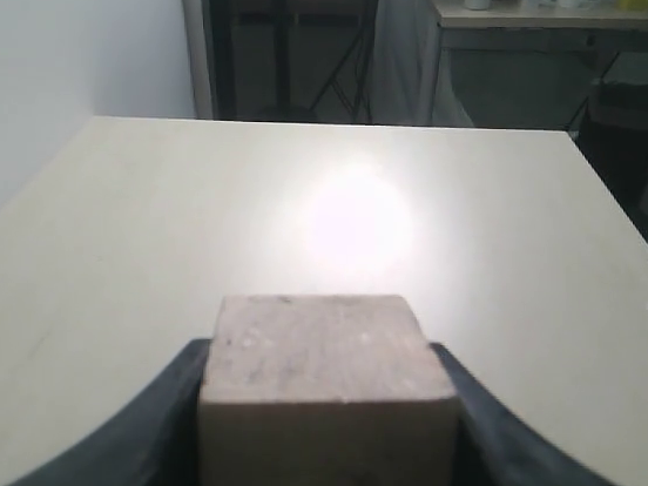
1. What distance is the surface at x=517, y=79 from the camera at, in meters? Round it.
2.34 meters or so.
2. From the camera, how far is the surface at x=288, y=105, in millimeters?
That's 2487 millimeters.
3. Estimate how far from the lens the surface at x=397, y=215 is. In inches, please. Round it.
Roughly 25 inches.
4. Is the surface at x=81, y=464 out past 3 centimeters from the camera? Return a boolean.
True
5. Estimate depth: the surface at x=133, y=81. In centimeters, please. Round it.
100 centimeters, roughly.
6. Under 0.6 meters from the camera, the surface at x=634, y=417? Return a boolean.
True
